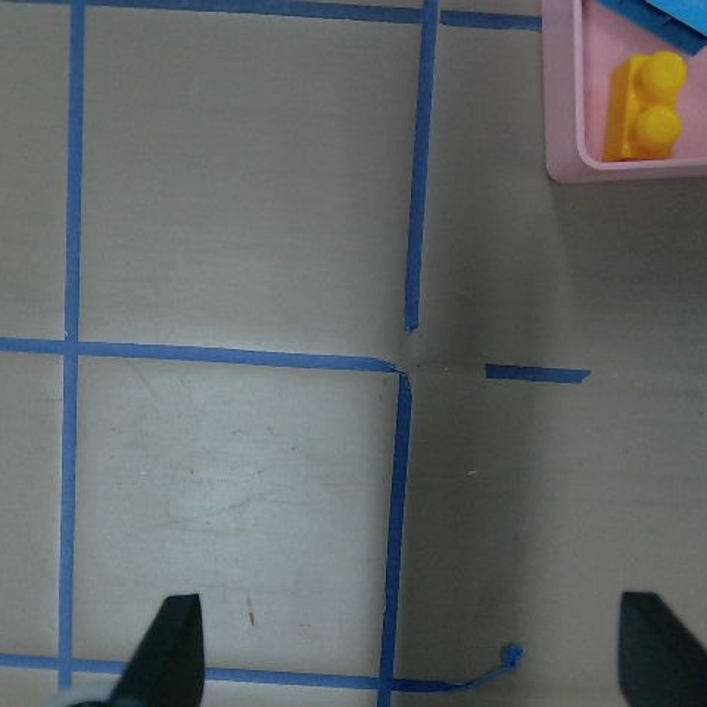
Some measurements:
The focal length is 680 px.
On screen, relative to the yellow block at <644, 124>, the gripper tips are lower.
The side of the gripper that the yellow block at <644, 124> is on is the right.
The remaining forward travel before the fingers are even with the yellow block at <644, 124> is 10.9 in.
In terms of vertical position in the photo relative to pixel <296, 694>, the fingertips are further up.
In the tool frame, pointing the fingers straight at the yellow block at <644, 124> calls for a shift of 6.2 in to the right and 6.6 in up.
